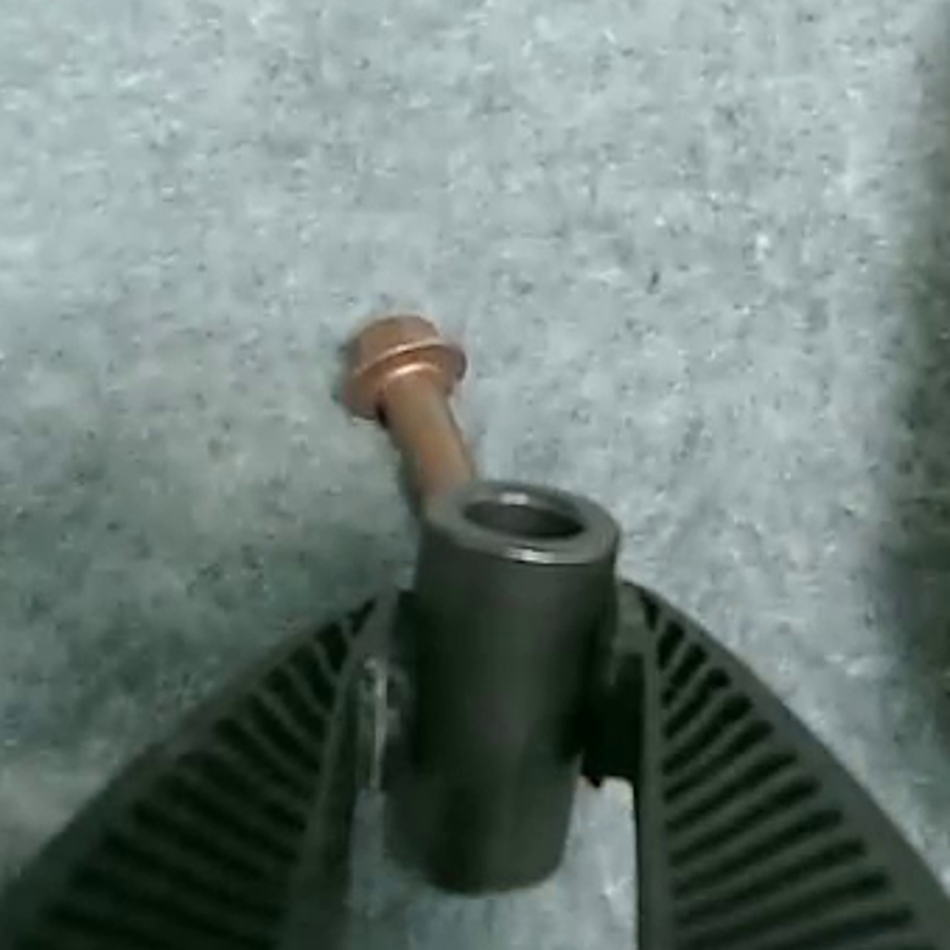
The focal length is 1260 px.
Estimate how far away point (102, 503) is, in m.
0.203
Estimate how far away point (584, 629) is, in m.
0.122
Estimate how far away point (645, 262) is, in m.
0.220
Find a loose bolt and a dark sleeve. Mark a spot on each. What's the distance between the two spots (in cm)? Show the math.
Loose bolt: pixel (413, 404), depth ≈ 19.6 cm
Dark sleeve: pixel (511, 668), depth ≈ 12.1 cm
Offset across the image ≈ 3.0 cm
Depth offset = 19.6 - 12.1 = 7.5 cm
Total distance = √(offset across the image² + depth offset²) = √(3.0² + 7.5²) = 8.1 cm
